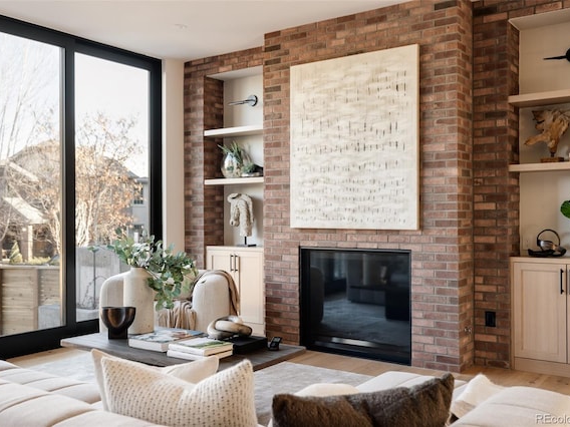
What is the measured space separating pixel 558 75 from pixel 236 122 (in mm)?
3042

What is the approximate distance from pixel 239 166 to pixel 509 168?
2521 millimetres

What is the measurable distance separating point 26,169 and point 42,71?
0.83 meters

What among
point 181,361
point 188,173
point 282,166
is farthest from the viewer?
point 188,173

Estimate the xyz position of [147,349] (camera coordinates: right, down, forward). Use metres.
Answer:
(-0.73, 0.72, 3.14)

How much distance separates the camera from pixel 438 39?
13.9ft

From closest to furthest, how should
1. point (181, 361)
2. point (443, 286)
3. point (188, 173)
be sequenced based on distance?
point (181, 361)
point (443, 286)
point (188, 173)

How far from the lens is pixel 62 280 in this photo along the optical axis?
4.99m

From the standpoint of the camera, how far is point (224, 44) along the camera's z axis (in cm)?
546

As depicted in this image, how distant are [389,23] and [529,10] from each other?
969mm

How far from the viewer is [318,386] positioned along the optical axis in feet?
5.50

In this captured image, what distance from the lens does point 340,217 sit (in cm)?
468

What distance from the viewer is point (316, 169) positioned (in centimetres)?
480

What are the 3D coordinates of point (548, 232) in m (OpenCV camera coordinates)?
(1.96, 0.14, 4.43)

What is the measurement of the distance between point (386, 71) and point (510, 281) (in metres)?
1.78

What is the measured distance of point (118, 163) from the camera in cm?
554

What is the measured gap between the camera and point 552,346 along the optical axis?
416cm

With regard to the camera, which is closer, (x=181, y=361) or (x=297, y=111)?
(x=181, y=361)

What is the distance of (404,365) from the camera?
447 cm

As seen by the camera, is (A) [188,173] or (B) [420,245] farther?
(A) [188,173]

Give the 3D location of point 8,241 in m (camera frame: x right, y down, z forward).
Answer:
(-2.17, 0.22, 4.65)

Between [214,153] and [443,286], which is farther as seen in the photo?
[214,153]

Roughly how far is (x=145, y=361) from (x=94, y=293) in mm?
2553
